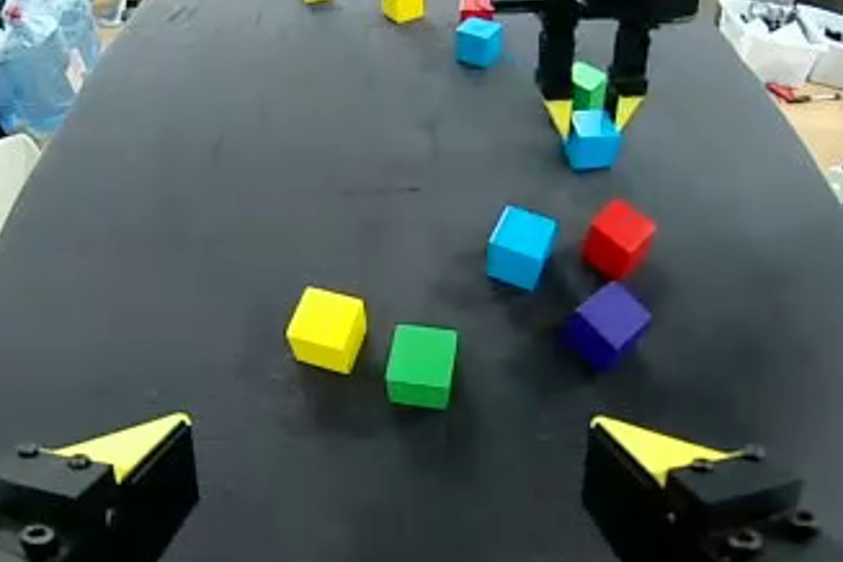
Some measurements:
- The yellow cube near (326, 331): how wide?
(1) 0.12 metres
(2) 0.02 metres
(3) 0.07 metres
(4) 0.04 metres
- (4)
- Hey, how wide's the green cube near (424, 351)?
(1) 0.03 metres
(2) 0.06 metres
(3) 0.12 metres
(4) 0.24 metres
- (1)
- Checking: how far is the red cube near (617, 235) from my camera right now?
(1) 0.29 metres
(2) 0.56 metres
(3) 0.15 metres
- (1)
